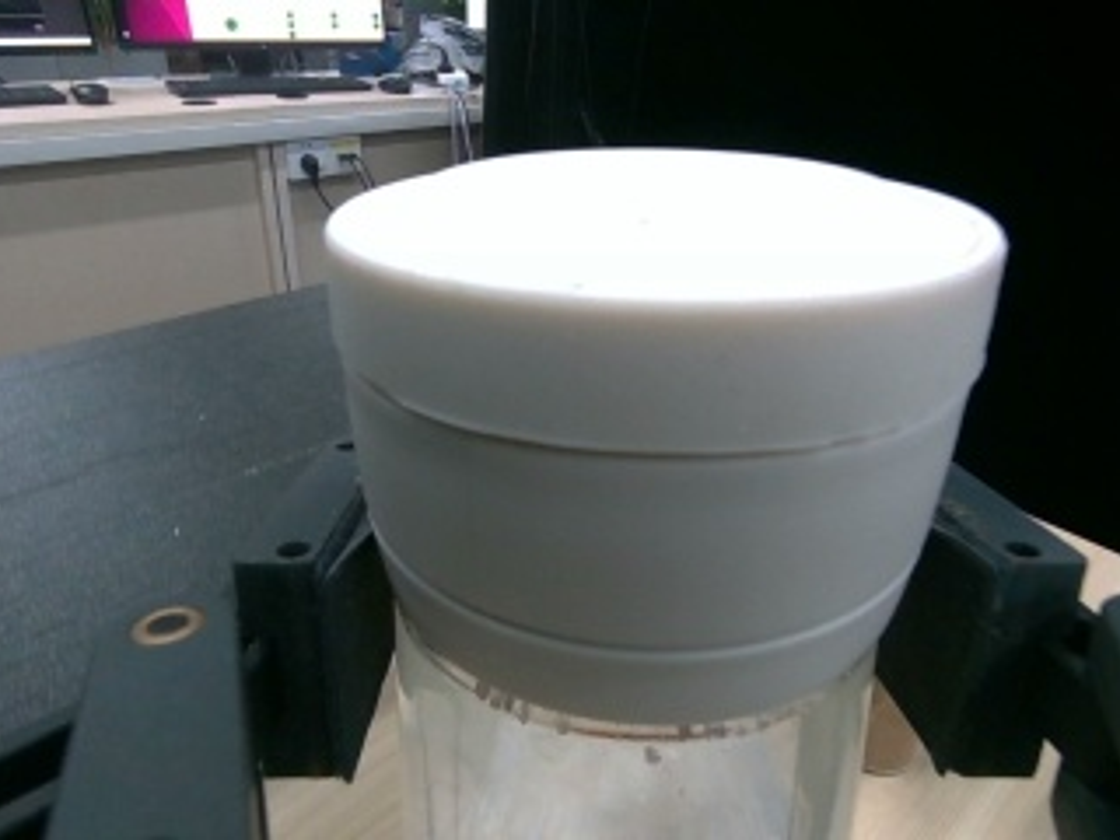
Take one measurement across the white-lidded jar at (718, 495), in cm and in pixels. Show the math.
Actual size ≈ 5.0 cm
Opposite edges: (365, 495), (939, 495)
Apparent size = 939 - 365 = 574 px
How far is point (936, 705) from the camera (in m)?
0.079
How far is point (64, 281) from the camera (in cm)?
143.3
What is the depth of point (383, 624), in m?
0.084
